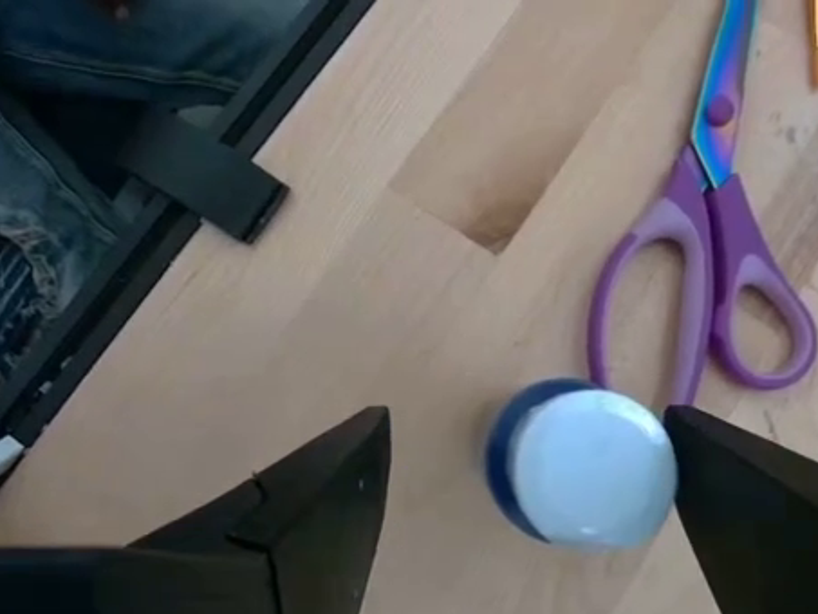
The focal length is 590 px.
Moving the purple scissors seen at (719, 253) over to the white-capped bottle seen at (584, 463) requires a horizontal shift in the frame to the left.
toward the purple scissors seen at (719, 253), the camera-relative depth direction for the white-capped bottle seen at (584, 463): farther
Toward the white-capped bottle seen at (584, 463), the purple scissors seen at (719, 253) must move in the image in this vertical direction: down.
